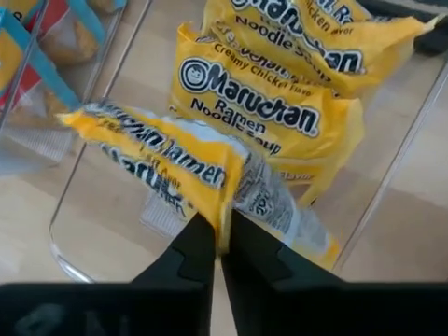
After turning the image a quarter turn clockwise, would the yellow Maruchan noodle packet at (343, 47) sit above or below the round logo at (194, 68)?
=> below
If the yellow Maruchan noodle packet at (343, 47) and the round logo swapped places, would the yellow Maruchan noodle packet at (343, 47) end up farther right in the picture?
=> no
